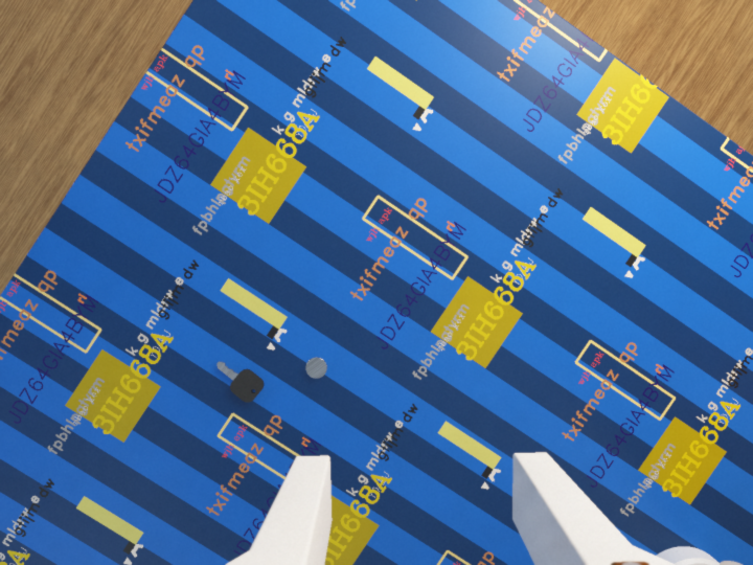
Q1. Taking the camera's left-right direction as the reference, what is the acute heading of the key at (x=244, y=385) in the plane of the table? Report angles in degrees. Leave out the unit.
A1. 40

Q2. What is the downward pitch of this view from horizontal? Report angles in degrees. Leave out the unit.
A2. 87

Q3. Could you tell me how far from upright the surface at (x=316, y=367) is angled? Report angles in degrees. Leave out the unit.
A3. 90

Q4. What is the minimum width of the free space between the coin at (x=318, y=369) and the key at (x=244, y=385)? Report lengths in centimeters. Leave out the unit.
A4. 4

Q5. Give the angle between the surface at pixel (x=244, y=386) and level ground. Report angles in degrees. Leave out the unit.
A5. 0

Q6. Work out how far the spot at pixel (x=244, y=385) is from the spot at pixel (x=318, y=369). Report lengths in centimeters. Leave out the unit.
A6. 7

